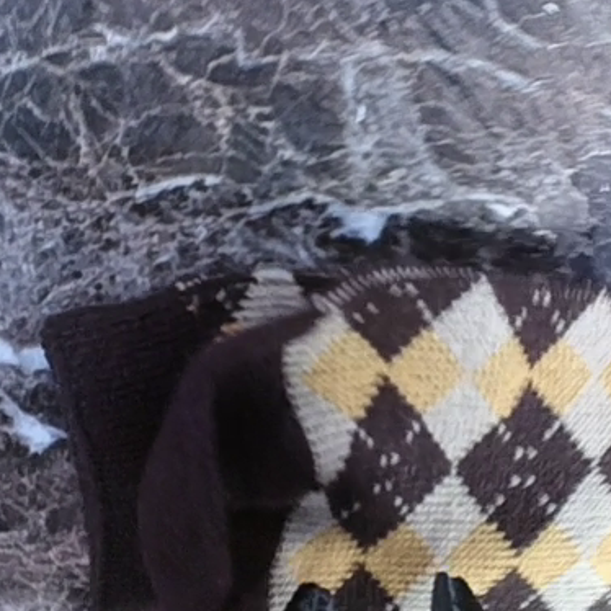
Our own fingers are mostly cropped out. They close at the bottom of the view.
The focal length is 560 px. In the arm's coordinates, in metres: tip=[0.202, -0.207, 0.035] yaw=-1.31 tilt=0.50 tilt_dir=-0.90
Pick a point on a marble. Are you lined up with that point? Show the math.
Marble: at (116, 103)
Going straight down, the gripper lands at: (365, 579)
Error right in the image ≈ -0.035 m
Error up in the image ≈ 0.088 m
Image right, in the arm's axes = (cos(yaw), sin(yaw)) = (cos(-1.31), sin(-1.31)) = (0.258, -0.966)
Image up, in the arm's axes = (-sin(yaw), cos(yaw)) = (0.966, 0.258)
Move = error right × image right + error up × image up = -0.035 × (0.258, -0.966) + 0.088 × (0.966, 0.258) = (0.076, 0.057) m
Target = tip + move = (0.202, -0.207) + (0.076, 0.057) = (0.278, -0.150) m
Length of the move = √(0.076² + 0.057²) = 0.095 m
Lined up (within 0.02 m)? 0.095 ≥ 0.02, so no
